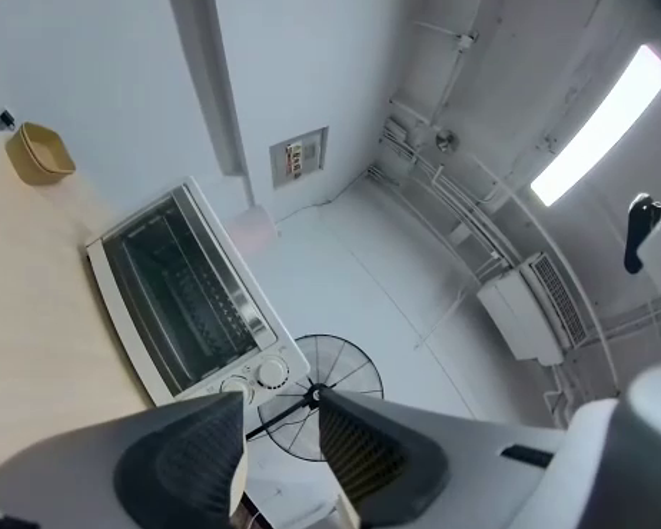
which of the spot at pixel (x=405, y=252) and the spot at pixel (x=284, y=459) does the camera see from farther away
spot at pixel (x=405, y=252)

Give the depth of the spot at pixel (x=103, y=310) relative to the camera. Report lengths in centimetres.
23.6

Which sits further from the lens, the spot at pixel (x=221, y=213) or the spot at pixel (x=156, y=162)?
spot at pixel (x=221, y=213)

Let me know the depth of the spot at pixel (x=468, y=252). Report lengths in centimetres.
224.0

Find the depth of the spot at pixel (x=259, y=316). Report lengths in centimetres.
30.5

